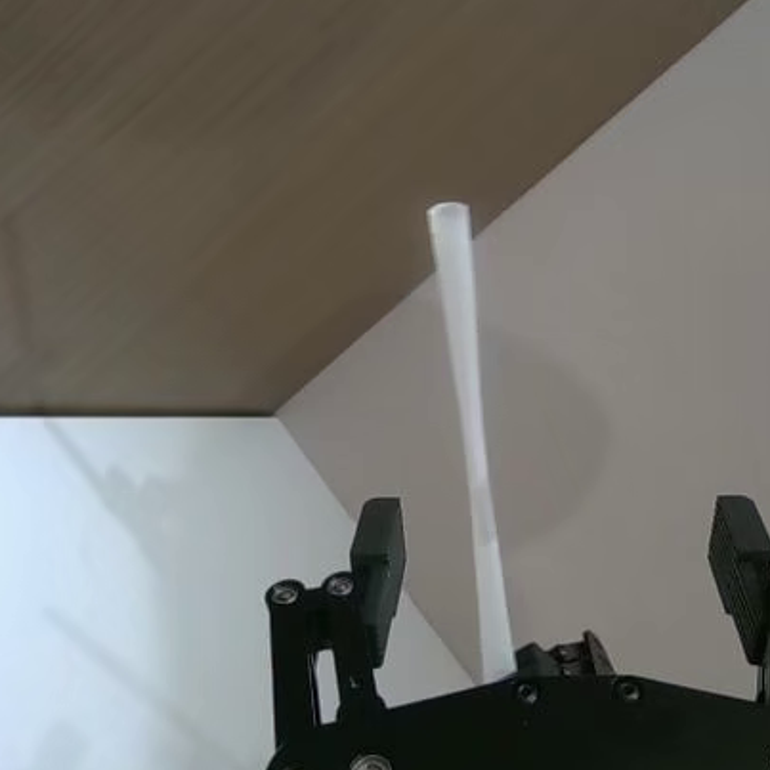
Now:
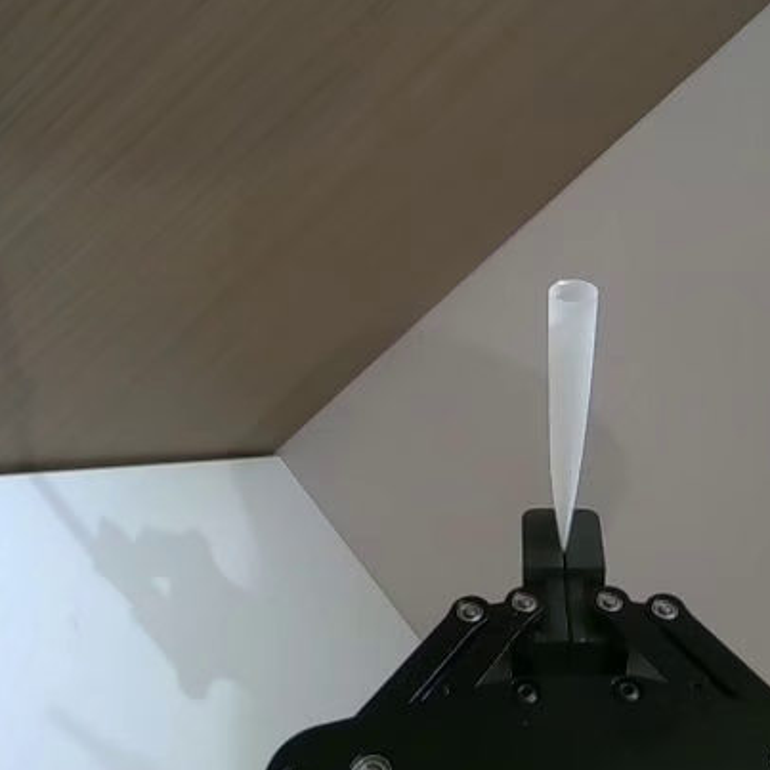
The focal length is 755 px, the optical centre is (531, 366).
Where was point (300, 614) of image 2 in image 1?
[293, 563]
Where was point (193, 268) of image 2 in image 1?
[197, 228]
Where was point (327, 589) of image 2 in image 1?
[320, 543]
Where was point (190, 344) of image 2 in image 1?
[192, 302]
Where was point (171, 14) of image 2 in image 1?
out of view
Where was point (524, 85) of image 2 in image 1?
[512, 64]
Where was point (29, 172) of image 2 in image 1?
[48, 130]
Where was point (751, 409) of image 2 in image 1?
[727, 382]
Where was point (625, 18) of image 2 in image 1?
[611, 3]
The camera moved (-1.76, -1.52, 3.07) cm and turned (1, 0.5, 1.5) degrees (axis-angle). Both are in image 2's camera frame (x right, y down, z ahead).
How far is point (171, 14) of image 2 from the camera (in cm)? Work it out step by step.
Same point in image 1: out of view, so can't triangulate
Depth by eye ≈ 26.5 cm
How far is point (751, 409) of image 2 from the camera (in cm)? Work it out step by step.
Same point in image 1: (727, 382)
Lens distortion: small
Without the rotation = (727, 382) rotated by (-1, -0.5, -1.5) degrees = (721, 390)
Parallax in x = 721 - 751 = -30 px
Pixels from centre = 721 - 531 = 190 px
Depth = (focal length · move right - pixels from centre · move ahead) / parallax = (755 · (-1.76) - 190 · 3.07) / (-30) = (-1328.8 - 583.3) / (-30) = -1912.1 / (-30) = 63.7 cm
